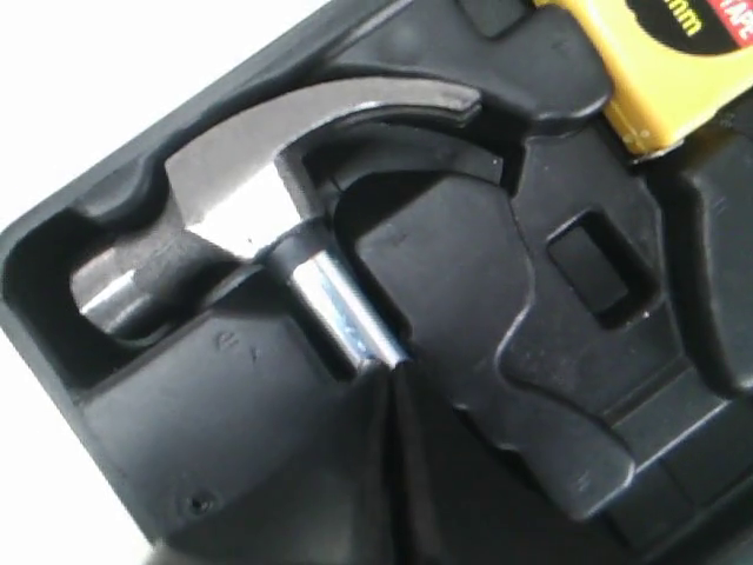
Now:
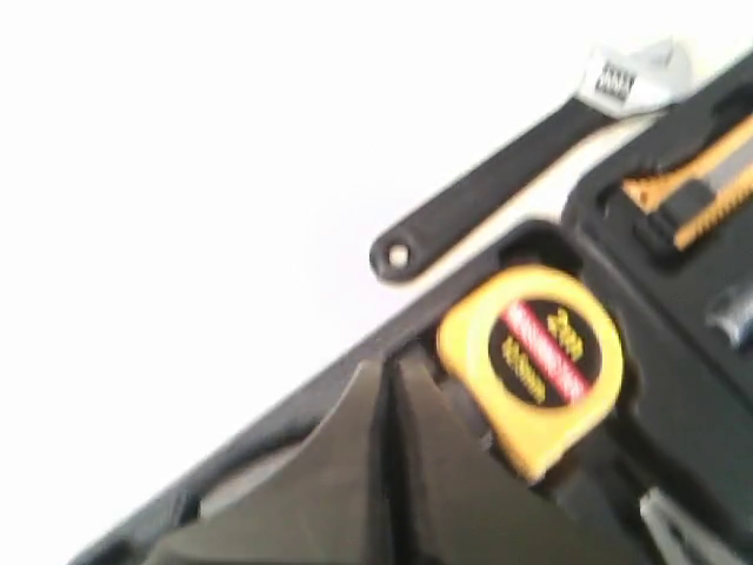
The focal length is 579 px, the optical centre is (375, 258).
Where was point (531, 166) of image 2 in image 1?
out of view
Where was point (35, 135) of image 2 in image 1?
out of view
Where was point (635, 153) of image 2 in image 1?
out of view
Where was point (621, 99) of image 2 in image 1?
out of view
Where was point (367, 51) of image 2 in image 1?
out of view
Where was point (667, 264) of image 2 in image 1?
out of view
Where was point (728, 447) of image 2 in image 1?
out of view
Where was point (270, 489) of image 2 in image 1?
on the gripper
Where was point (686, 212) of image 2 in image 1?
out of view
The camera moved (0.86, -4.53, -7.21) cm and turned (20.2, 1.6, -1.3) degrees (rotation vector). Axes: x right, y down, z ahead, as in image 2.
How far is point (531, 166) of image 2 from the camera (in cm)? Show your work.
In image 1: out of view, so can't triangulate
Depth by eye ~ 26.0 cm
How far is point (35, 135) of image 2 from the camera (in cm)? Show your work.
In image 1: out of view, so can't triangulate
Depth by eye ~ 25.6 cm
